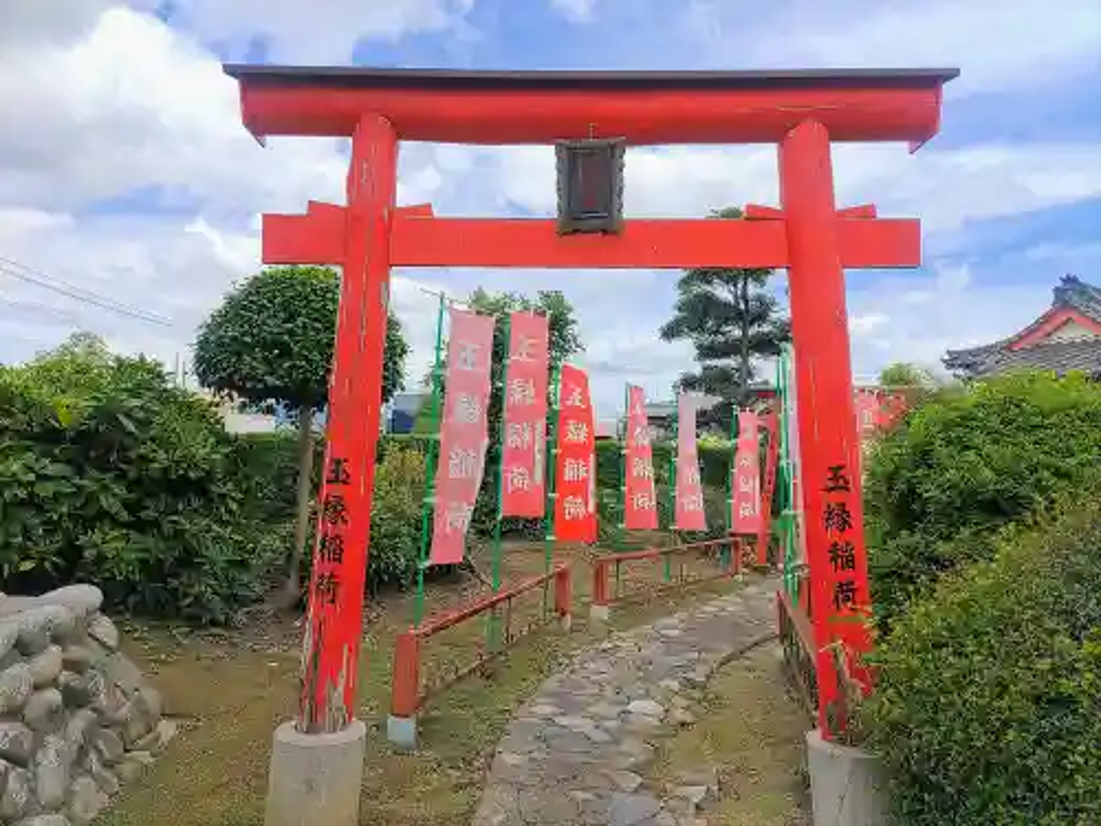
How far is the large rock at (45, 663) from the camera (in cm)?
494.7
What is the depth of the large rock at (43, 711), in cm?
482.4
